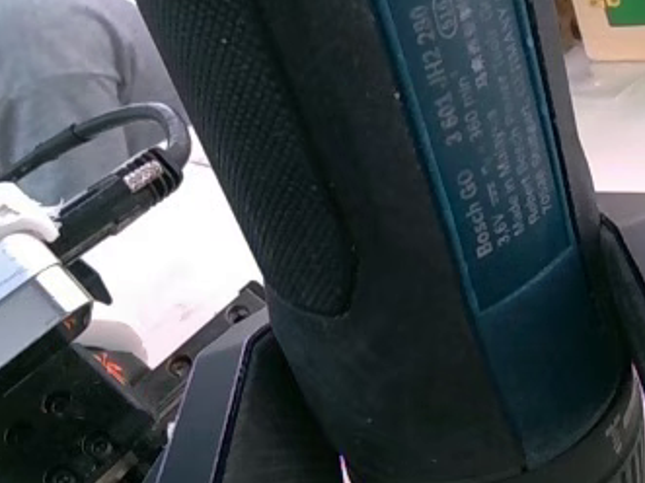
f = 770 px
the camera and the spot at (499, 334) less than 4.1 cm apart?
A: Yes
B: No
B
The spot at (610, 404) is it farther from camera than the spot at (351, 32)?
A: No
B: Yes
B
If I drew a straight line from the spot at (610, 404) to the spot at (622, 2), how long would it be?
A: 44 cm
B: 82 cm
A
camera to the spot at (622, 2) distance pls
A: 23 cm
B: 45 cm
B
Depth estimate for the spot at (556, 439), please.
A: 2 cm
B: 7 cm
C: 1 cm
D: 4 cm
B
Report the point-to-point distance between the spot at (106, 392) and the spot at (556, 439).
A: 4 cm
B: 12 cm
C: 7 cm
B
